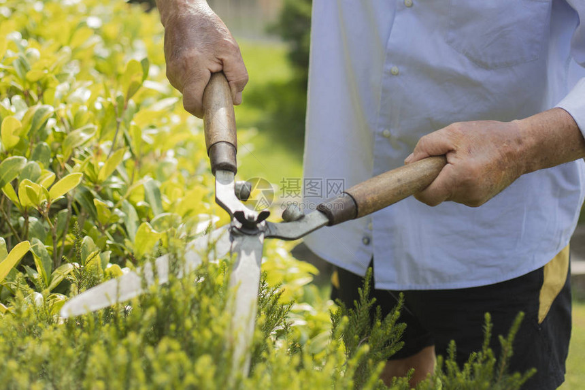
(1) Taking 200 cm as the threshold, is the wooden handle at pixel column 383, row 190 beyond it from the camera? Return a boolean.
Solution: False
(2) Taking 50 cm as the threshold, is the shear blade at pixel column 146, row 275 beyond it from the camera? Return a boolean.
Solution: True
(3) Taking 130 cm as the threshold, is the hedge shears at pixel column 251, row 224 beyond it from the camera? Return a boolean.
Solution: False
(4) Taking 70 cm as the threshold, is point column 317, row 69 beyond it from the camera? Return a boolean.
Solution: True
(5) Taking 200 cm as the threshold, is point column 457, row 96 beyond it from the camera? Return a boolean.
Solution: False
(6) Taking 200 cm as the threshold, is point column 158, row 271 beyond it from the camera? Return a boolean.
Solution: False
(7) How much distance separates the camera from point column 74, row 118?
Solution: It's 122 cm away.
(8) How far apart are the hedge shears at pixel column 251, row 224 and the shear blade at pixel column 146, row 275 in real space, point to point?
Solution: Somewhere around 13 cm.
